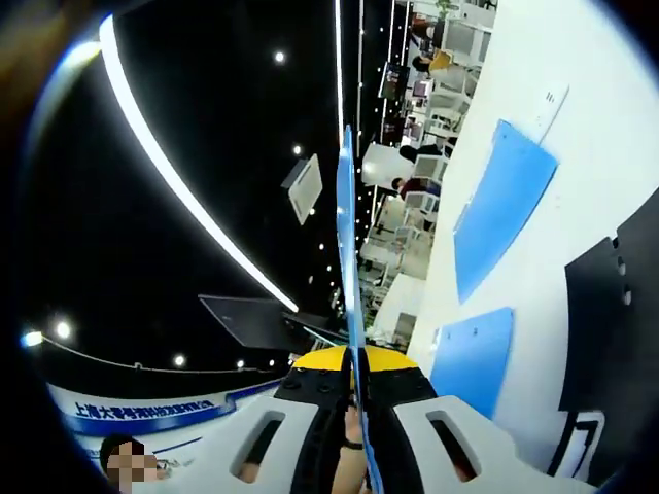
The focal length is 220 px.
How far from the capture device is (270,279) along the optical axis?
3.372m

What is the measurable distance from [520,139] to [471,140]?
40.5 centimetres

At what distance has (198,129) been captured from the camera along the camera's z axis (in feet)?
5.130

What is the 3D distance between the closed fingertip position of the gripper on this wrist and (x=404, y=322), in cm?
213.1

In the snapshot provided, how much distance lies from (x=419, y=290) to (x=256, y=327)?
68.78 inches

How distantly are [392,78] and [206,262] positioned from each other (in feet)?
12.072

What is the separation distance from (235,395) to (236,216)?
261.0cm

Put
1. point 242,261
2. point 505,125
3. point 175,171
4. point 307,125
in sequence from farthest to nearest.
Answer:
point 307,125, point 242,261, point 175,171, point 505,125

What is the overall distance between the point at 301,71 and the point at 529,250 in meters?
3.869

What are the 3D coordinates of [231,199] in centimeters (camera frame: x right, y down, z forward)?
(-155.3, -65.3, 244.0)

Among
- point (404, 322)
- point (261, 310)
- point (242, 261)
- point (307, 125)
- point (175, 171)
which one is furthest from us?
point (307, 125)

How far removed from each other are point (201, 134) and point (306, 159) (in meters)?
2.306

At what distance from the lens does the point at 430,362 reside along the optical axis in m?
0.415

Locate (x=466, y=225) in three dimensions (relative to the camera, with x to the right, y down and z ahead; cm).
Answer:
(26.7, -5.5, 45.3)

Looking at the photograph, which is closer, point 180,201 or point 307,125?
point 180,201

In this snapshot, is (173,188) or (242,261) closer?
(173,188)

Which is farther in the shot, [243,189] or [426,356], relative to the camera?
[243,189]

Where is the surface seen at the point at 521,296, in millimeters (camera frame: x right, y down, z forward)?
(200, 56, 195)

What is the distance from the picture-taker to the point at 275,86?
7.491 ft

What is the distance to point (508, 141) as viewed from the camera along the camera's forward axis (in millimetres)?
268

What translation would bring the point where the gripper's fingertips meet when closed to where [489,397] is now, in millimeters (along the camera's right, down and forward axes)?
(148, 116, 42)

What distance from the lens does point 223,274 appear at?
276.1 cm

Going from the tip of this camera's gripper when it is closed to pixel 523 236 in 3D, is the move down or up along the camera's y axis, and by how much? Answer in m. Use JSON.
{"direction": "up", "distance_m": 0.073}

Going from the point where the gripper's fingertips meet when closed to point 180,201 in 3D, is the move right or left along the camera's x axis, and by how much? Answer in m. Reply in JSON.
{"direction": "left", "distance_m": 1.428}

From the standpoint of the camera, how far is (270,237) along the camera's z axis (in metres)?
3.523

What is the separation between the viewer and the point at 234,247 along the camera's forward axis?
7.351 ft

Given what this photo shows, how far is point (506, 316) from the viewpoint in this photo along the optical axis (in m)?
0.210
